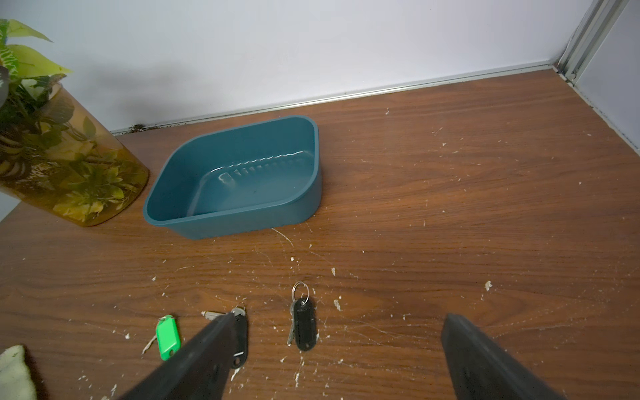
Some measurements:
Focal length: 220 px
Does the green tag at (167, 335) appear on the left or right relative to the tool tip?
left

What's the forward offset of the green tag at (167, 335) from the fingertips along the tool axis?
11.1 cm

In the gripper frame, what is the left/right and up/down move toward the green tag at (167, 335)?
19.6 cm left, then 17.0 cm down

